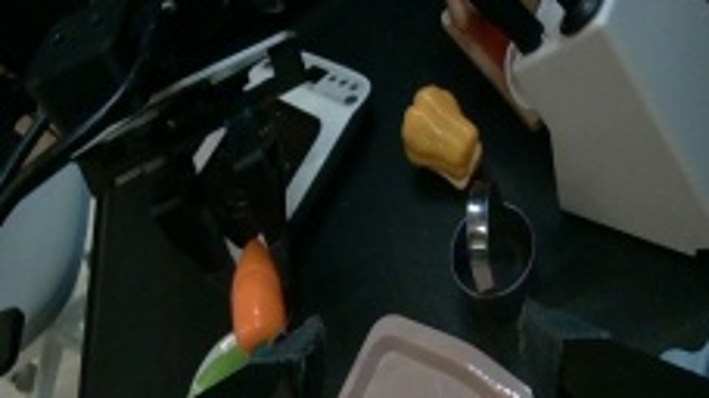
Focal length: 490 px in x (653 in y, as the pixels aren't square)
### length the yellow-orange pepper at [436, 138] please
In centimeters, please.
6.3 cm end to end.

### Can you tell how far the yellow-orange pepper at [436, 138] is from the camera, in centimeters?
Somewhere near 37.6 cm.

